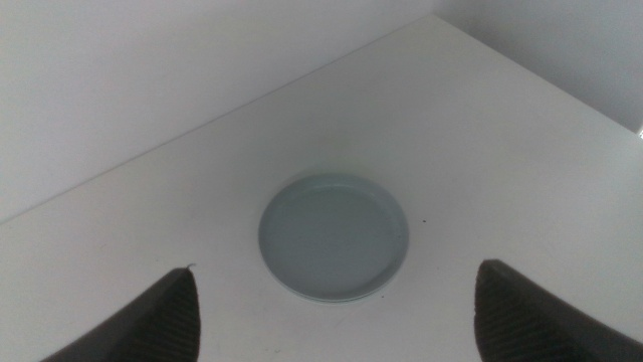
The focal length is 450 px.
Planning a pinch grasp on the grey bowl at (334, 229): how wide is it? I need it in cm.
Answer:
Around 19.0 centimeters across.
